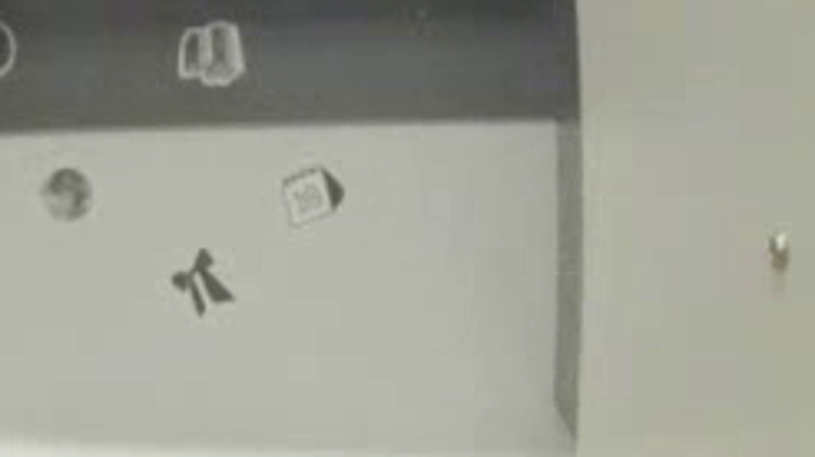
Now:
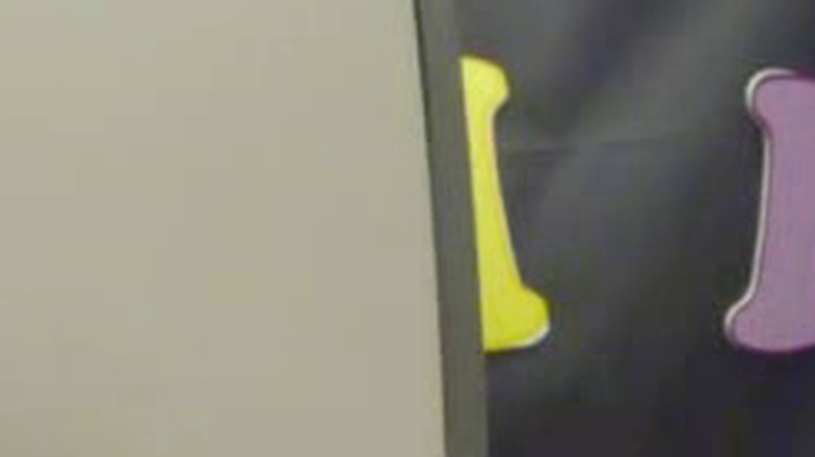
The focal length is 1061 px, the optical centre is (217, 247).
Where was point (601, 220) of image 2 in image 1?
hidden
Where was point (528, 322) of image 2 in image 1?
hidden
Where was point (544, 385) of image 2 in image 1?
hidden
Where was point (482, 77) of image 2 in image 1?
hidden
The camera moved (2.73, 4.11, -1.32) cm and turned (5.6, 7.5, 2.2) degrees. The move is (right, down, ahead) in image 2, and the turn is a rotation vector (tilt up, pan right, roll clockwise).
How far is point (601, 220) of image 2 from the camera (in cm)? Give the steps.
Match in image 1: hidden, so can't triangulate
Depth: about 87.5 cm
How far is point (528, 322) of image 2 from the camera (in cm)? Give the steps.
Match in image 1: hidden, so can't triangulate
Depth: about 88.4 cm
